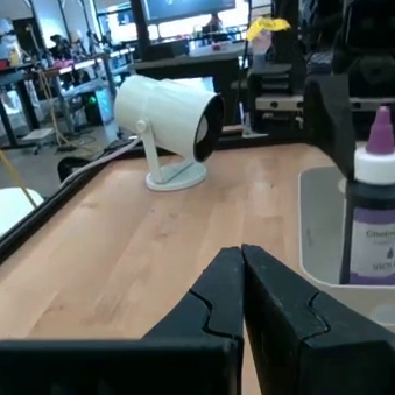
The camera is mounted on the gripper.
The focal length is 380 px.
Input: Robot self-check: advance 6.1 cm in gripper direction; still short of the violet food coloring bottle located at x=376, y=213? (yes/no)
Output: yes
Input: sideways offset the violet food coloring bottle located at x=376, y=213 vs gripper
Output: Best guess: 9.1 cm right.
